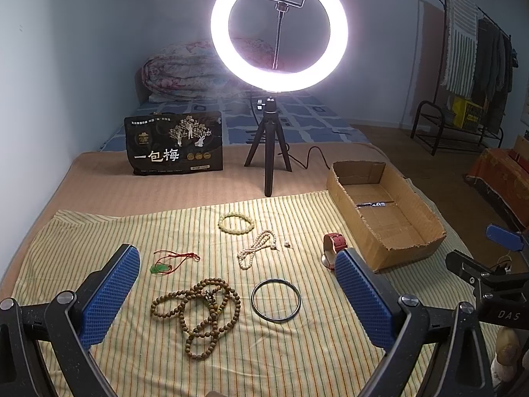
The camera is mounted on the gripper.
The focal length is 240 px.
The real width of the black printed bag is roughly 143 mm.
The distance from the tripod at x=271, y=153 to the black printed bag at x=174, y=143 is 223 mm.
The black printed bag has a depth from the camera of 539 mm.
